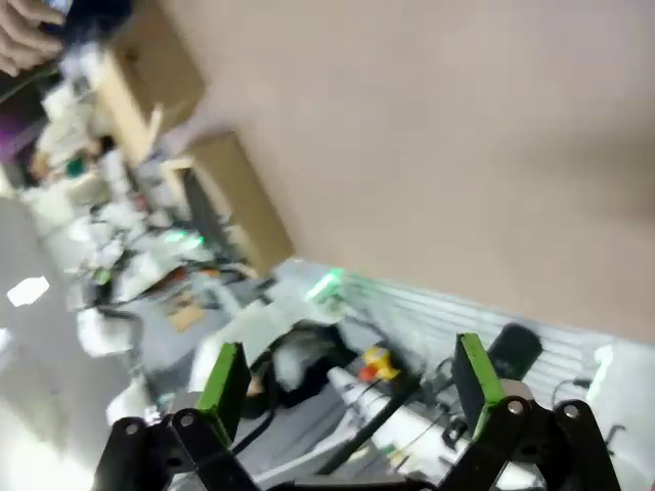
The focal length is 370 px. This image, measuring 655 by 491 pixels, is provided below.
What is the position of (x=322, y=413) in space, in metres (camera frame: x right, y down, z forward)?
(-0.041, 1.639, 3.561)

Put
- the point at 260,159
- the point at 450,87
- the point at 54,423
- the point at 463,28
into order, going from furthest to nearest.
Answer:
1. the point at 54,423
2. the point at 260,159
3. the point at 450,87
4. the point at 463,28

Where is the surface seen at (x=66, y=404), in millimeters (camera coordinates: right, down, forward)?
(-2527, 1469, 2762)

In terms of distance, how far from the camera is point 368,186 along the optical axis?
1.263 ft

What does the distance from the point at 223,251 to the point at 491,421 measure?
2.105ft

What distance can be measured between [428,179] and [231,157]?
360 millimetres

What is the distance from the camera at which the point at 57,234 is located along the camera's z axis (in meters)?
5.135

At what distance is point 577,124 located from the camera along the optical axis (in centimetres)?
17.4

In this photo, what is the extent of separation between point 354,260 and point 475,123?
301mm

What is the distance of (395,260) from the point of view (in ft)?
1.411

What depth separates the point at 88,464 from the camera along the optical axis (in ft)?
7.758

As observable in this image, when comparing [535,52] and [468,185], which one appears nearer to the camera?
[535,52]

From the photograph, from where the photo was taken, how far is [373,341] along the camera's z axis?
103.1cm

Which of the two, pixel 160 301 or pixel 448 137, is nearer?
pixel 448 137

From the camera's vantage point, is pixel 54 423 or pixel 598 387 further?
pixel 54 423

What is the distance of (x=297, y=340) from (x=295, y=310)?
2.052 meters

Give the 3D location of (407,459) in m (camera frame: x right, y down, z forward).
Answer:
(0.274, 0.701, 1.109)

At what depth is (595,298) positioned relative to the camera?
0.754 ft

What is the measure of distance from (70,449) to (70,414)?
1.733 feet

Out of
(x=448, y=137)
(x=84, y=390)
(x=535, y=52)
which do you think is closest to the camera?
(x=535, y=52)

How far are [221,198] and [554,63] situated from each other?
19.85 inches

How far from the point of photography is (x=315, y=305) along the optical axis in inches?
36.59

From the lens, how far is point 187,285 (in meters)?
3.258
